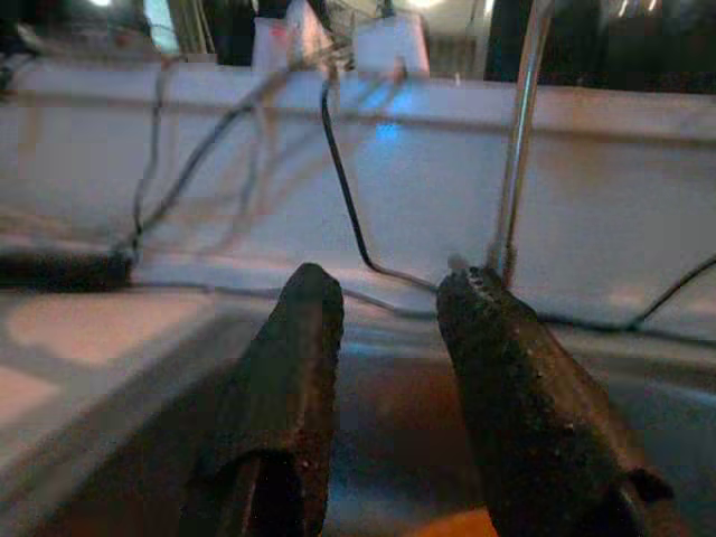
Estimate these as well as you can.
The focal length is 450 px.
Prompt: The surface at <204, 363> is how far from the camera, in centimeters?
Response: about 34.5 centimeters

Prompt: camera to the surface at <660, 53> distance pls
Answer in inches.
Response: about 18.1 inches

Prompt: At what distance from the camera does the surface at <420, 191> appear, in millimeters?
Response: about 451 millimeters

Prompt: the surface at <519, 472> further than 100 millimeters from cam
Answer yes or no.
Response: no

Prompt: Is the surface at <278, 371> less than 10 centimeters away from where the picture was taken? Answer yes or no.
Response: yes

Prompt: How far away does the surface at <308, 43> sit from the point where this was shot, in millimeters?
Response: about 445 millimeters

